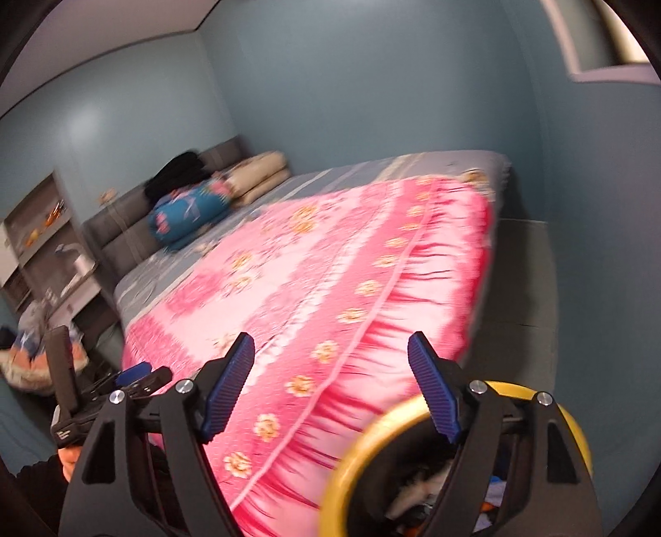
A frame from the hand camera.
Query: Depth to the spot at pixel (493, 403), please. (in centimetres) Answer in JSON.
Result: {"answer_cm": 6.2}
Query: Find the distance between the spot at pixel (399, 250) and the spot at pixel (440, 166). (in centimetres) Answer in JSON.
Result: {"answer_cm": 77.3}
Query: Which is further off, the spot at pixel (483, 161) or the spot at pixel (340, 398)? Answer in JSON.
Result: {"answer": "spot at pixel (483, 161)"}
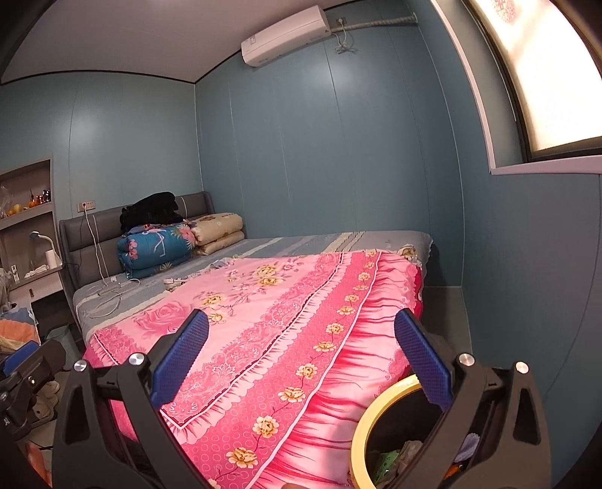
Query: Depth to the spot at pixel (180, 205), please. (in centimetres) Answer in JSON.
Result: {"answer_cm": 230.5}
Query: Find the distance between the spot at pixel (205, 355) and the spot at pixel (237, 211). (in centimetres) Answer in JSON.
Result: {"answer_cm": 208.9}
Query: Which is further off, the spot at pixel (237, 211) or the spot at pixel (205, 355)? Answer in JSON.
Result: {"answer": "spot at pixel (237, 211)"}
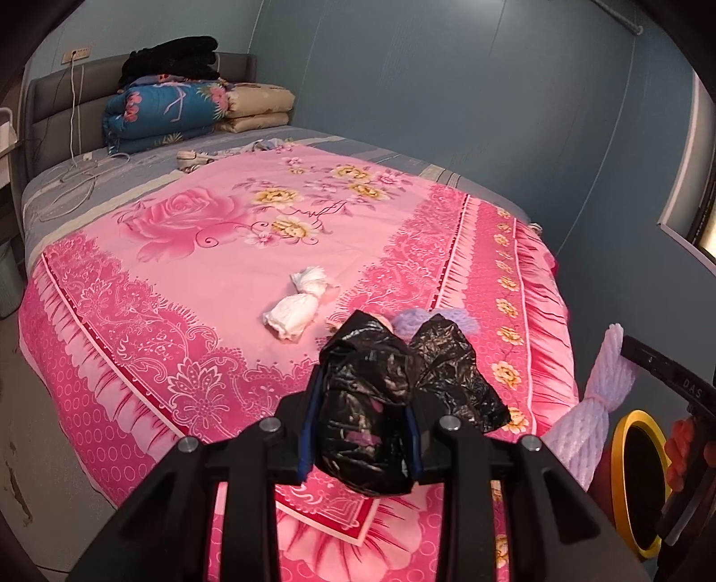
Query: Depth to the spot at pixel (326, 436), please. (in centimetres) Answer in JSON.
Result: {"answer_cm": 8.2}
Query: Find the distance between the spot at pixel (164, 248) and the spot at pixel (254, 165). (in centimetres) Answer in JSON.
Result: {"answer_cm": 50.7}
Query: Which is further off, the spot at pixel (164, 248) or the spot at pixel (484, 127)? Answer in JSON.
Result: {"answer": "spot at pixel (484, 127)"}
